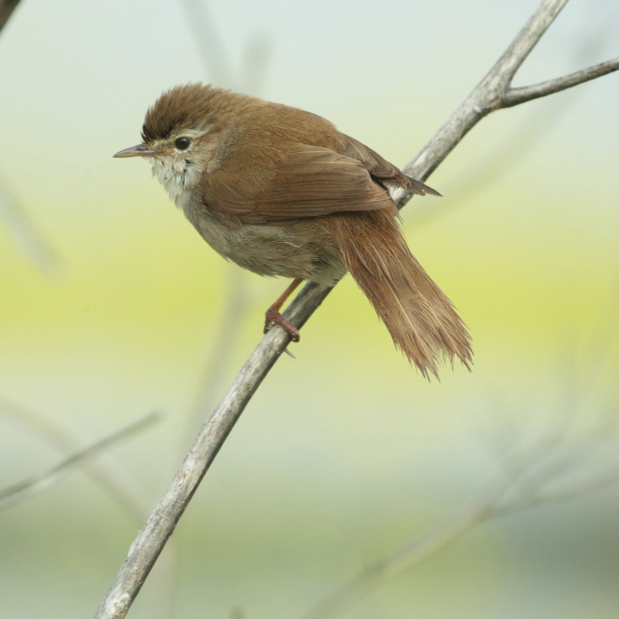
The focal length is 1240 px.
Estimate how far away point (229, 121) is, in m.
0.41
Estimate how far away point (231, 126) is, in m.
0.41
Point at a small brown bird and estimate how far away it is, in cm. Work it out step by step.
Location: (297, 207)
Endpoints: (157, 102), (469, 340)
Apparent size = √((469 − 157)² + (340 − 102)²) = 392 px
Physical size ≈ 11.6 cm
Depth = focal length × physical size ÷ apparent size = 1240 × 11.6 ÷ 392 = 36.7 cm
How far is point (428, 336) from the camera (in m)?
0.33
